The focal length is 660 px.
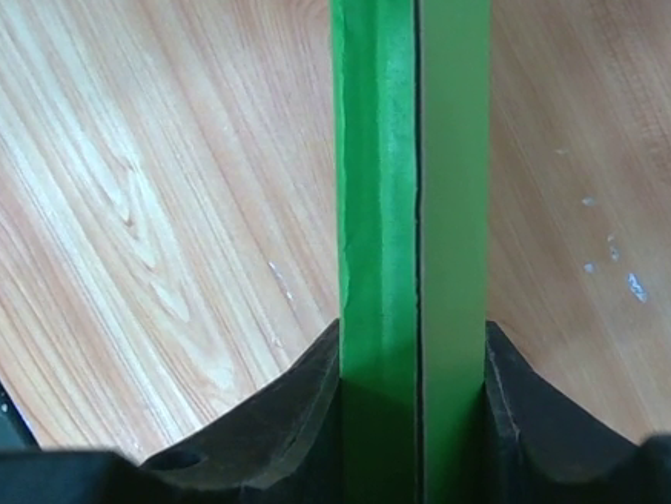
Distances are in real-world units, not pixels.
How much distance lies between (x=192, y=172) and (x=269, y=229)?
0.095 feet

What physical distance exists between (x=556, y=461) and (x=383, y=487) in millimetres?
43

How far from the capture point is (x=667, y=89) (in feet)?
0.510

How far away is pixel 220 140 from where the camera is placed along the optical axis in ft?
0.650

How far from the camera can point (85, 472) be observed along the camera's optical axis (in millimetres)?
36

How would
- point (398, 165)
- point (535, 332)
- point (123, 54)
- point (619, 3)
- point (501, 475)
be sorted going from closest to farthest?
1. point (501, 475)
2. point (398, 165)
3. point (619, 3)
4. point (535, 332)
5. point (123, 54)

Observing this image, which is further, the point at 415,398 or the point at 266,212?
the point at 266,212

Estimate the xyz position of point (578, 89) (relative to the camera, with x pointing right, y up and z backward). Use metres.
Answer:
(0.062, 0.041, -0.162)

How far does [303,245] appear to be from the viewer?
197 millimetres

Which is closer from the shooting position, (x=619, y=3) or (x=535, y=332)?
(x=619, y=3)

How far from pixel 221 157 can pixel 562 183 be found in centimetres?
9.8

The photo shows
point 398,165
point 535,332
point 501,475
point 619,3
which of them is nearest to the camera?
point 501,475

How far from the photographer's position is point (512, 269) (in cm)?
17.9

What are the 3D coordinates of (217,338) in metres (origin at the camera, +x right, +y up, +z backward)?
(-0.037, -0.028, -0.215)

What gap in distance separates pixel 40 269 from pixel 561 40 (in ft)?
0.586

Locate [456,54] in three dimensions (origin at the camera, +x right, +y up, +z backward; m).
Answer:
(0.018, 0.029, -0.096)

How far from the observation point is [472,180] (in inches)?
3.93

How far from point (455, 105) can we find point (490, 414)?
1.78 inches

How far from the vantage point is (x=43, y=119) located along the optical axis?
8.50 inches

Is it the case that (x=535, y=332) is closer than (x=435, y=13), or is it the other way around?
(x=435, y=13)

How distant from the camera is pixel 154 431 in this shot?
23.2 centimetres

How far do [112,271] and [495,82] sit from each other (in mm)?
134

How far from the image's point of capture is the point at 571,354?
0.586 ft
